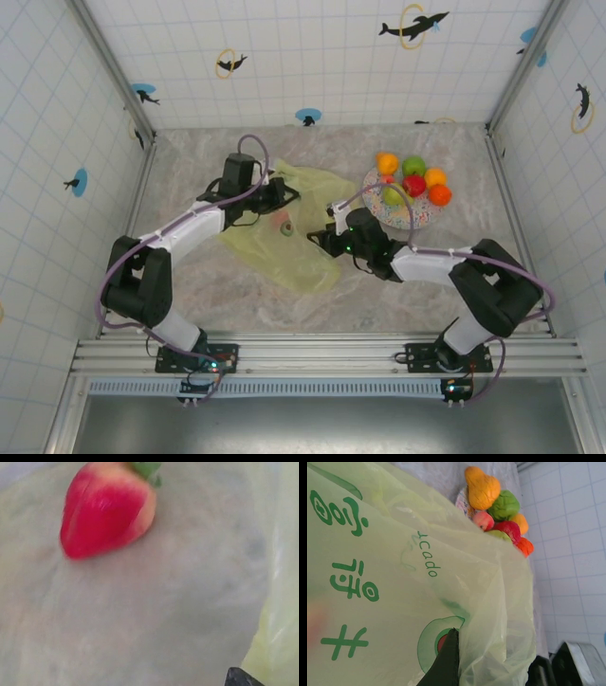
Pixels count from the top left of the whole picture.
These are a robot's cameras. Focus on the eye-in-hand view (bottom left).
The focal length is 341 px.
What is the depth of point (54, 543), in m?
0.262
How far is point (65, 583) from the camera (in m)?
0.238
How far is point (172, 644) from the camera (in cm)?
18.8
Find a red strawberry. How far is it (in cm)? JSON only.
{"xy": [109, 506], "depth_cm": 20.5}
